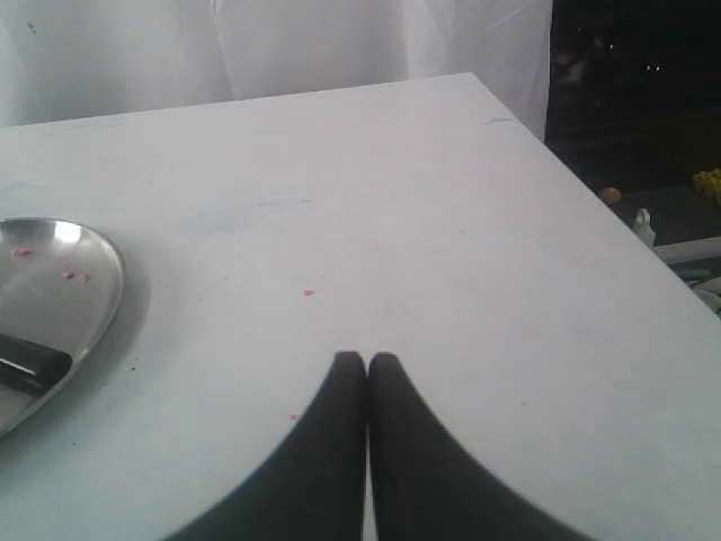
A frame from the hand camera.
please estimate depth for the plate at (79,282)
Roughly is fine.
About 40 cm from the camera.
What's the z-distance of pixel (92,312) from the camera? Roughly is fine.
Close to 37 cm.
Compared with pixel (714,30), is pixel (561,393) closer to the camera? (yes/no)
yes
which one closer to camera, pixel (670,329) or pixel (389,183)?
The closer one is pixel (670,329).
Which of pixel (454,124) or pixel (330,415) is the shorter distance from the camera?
It looks like pixel (330,415) is nearer.
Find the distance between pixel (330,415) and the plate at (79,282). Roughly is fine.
Best guess: 37 cm.
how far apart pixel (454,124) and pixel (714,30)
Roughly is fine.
Around 172 cm.
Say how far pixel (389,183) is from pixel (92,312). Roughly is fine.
~26 cm
